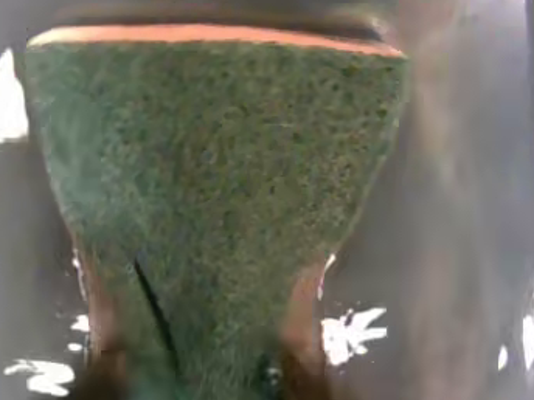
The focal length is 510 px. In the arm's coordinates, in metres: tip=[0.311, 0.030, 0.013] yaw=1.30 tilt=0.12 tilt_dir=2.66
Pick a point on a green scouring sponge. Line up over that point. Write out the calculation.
Green scouring sponge: at (208, 199)
Where the gripper would land: (194, 365)
Error right in the image ≈ 0.002 m
Error up in the image ≈ 0.036 m
Image right, in the arm's axes = (cos(yaw), sin(yaw)) = (cos(1.30), sin(1.30)) = (0.267, 0.964)
Image up, in the arm's axes = (-sin(yaw), cos(yaw)) = (-0.964, 0.267)
Move = error right × image right + error up × image up = 0.002 × (0.267, 0.964) + 0.036 × (-0.964, 0.267) = (-0.034, 0.012) m
New position = tip + move = (0.311, 0.030) + (-0.034, 0.012) = (0.277, 0.042) m
Distance to move = √((-0.034)² + 0.012²) = 0.036 m
Lined up before the move (within 0.02 m)? 0.036 ≥ 0.02, so no
